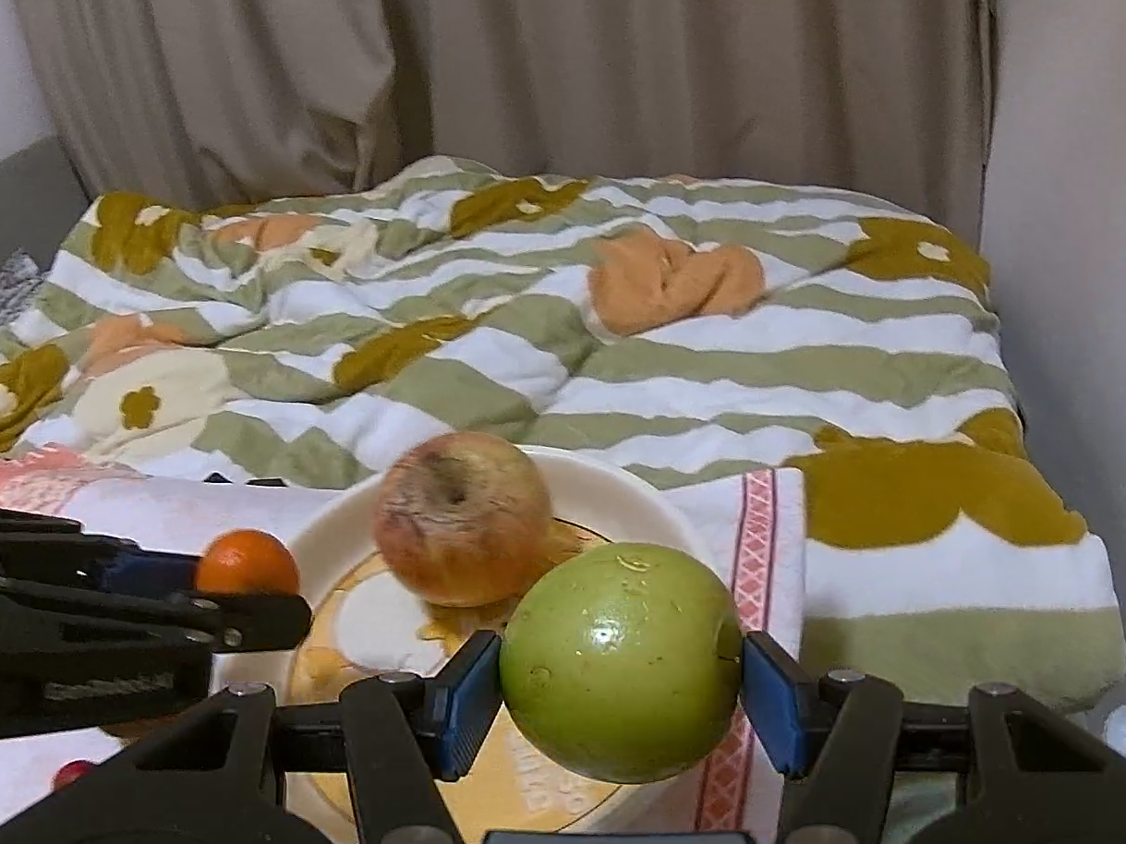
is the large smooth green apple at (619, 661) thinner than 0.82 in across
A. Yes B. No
B. No
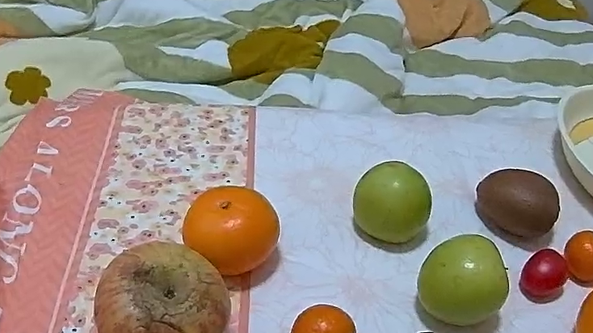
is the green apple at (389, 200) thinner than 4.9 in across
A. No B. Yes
B. Yes
